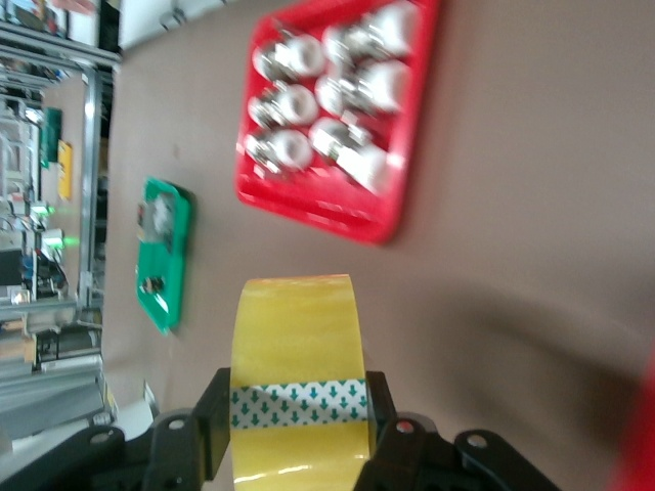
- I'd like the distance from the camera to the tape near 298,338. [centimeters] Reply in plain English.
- About 14.8 cm from the camera.
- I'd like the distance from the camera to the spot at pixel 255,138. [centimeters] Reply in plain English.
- About 53.6 cm from the camera.
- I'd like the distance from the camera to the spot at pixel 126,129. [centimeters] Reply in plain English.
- About 127.6 cm from the camera.
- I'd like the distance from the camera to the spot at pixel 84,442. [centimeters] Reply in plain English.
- About 10.4 cm from the camera.
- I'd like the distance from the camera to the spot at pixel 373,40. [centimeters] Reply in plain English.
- About 36.7 cm from the camera.
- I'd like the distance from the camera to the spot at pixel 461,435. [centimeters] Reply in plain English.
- About 11.0 cm from the camera.
